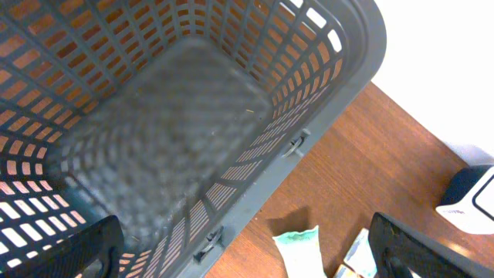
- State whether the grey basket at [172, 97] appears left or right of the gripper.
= left
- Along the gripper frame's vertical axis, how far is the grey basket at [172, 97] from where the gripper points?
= 2.3 inches down
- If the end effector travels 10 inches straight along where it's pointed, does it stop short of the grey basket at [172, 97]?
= yes
